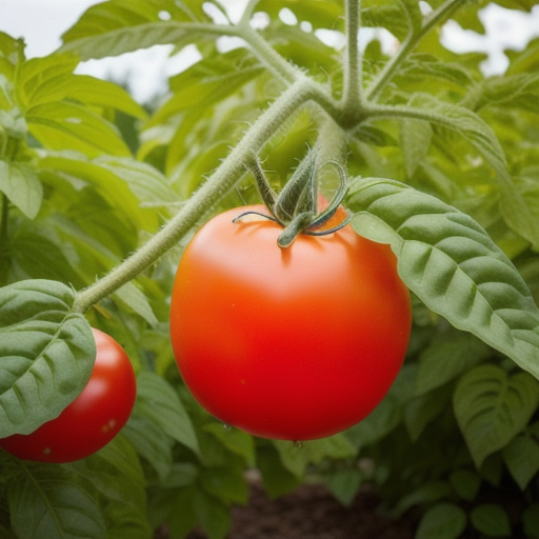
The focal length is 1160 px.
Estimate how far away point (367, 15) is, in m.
0.478
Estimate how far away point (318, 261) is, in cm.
35.0
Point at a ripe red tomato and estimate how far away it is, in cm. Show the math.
Location: (286, 327)
Opposite edges: (173, 294), (402, 359)
Apparent span = √((402 − 173)² + (359 − 294)²) = 238 px
Real span ≈ 7.2 cm
Depth = focal length × real span ÷ apparent span = 1160 × 7.2 ÷ 238 = 35.1 cm
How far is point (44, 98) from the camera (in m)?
0.464
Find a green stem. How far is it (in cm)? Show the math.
Location: (202, 196)
Opposite edges: (82, 312), (312, 84)
Apparent span = √((312 − 82)² + (312 − 84)²) = 324 px
Real span ≈ 10.4 cm
Depth = focal length × real span ÷ apparent span = 1160 × 10.4 ÷ 324 = 37.2 cm
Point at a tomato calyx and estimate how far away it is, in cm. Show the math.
Location: (300, 201)
Opposite edges: (260, 193), (351, 216)
Apparent span = √((351 − 260)² + (216 − 193)²) = 94 px
Real span ≈ 2.9 cm
Depth = focal length × real span ÷ apparent span = 1160 × 2.9 ÷ 94 = 35.8 cm
